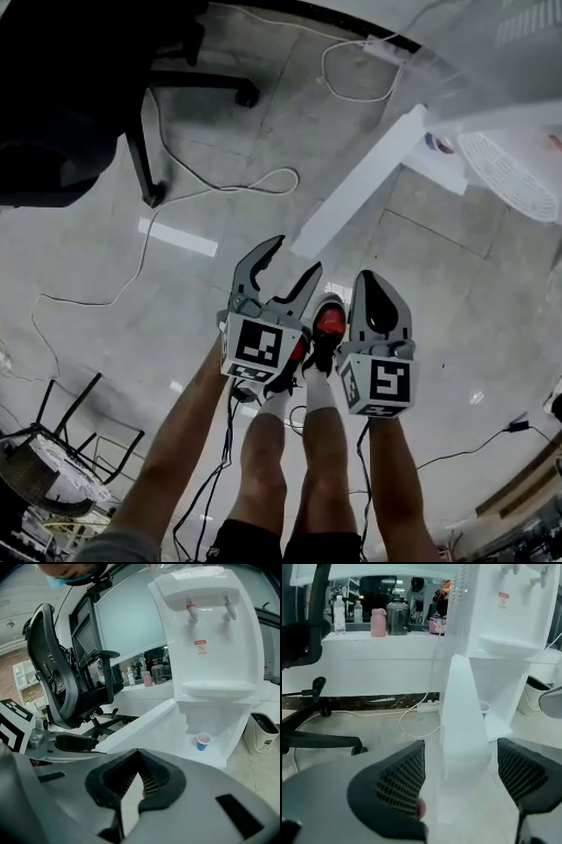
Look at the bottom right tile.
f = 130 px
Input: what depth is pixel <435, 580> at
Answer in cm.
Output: ~64.3 cm
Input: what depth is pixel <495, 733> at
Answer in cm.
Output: ~49.8 cm
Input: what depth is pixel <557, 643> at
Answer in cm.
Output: ~87.2 cm
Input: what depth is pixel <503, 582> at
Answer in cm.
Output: ~19.8 cm
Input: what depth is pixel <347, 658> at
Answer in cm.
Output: ~57.9 cm
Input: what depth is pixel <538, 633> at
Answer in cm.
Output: ~26.3 cm
